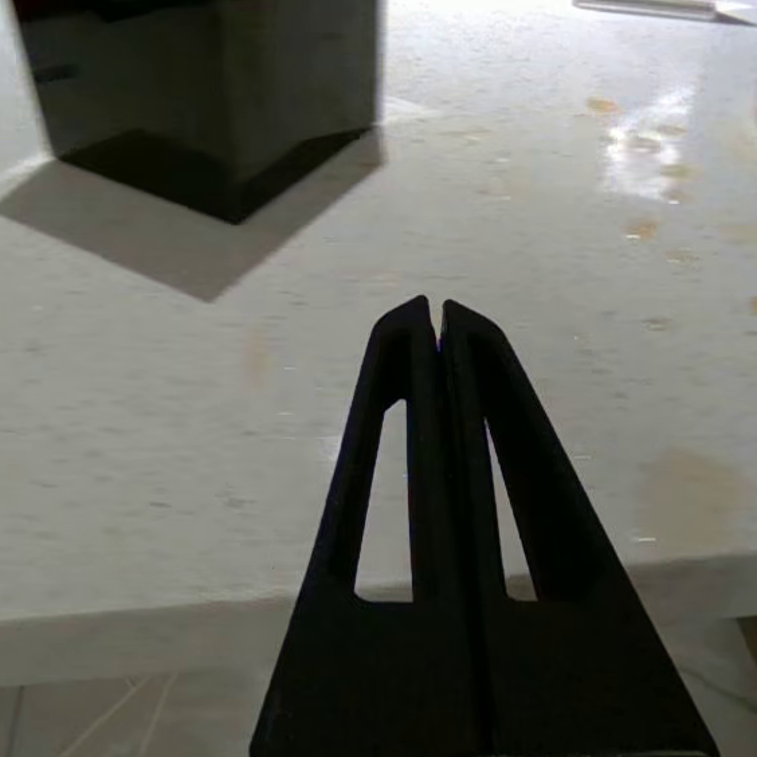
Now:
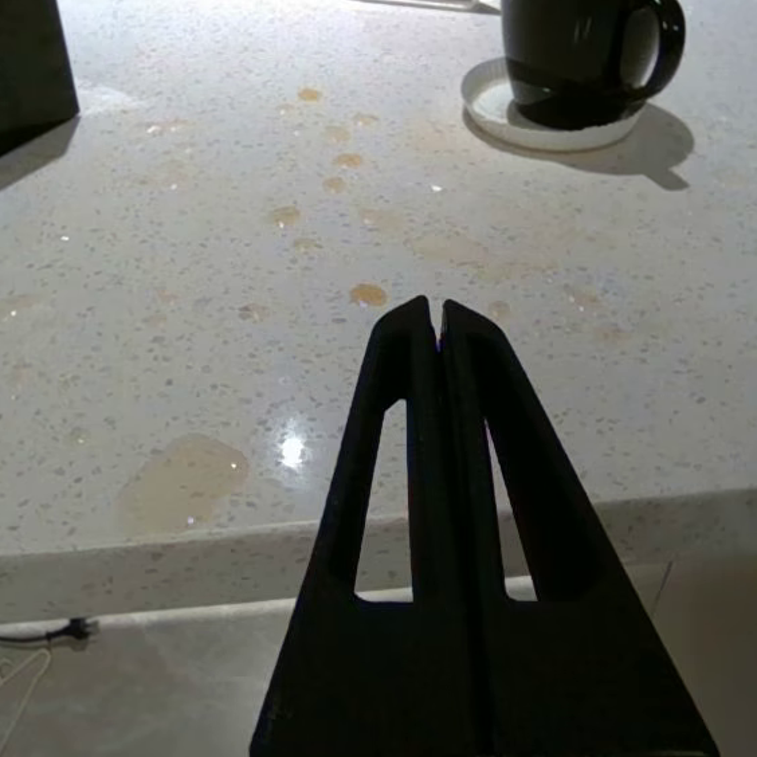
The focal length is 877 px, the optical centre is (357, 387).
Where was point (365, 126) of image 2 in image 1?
[672, 137]
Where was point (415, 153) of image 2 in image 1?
[737, 164]
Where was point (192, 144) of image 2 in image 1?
[508, 154]
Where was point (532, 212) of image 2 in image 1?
out of view
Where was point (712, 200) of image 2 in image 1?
out of view
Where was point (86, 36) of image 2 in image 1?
hidden
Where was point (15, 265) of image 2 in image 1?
[395, 275]
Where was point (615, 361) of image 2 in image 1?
out of view
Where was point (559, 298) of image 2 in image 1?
out of view
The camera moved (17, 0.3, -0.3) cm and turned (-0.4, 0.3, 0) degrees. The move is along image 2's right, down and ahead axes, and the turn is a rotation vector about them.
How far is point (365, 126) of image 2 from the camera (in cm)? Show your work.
In image 1: (672, 137)
Lens distortion: small
Without the rotation = (672, 137) rotated by (0.4, -0.3, 0) degrees = (667, 131)
Shift in x = 667 - 365 = 302 px
Pixels from centre = 667 - 357 = 310 px
Depth = (focal length * move right - pixels from centre * move ahead) / shift = (877 * 17 - 310 * (-0.3)) / 302 = (14909 - (-93)) / 302 = 15002 / 302 = 49.7 cm
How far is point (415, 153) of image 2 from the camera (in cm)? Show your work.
In image 1: (737, 164)
Lens distortion: small
Without the rotation = (737, 164) rotated by (0.4, -0.3, 0) degrees = (732, 158)
Shift in x = 732 - 415 = 317 px
Pixels from centre = 732 - 357 = 375 px
Depth = (focal length * move right - pixels from centre * move ahead) / shift = (877 * 17 - 375 * (-0.3)) / 317 = (14909 - (-112.5)) / 317 = 15021.5 / 317 = 47.4 cm
